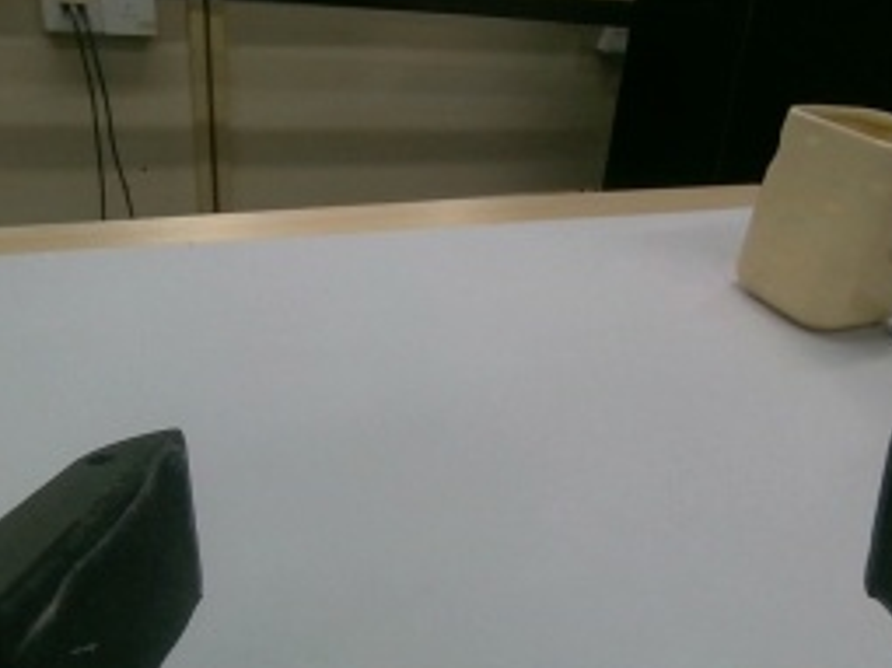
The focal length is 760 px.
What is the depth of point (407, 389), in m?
0.338
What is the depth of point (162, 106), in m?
1.393
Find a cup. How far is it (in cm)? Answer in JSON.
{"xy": [869, 173], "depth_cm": 38.8}
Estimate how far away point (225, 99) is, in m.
1.445
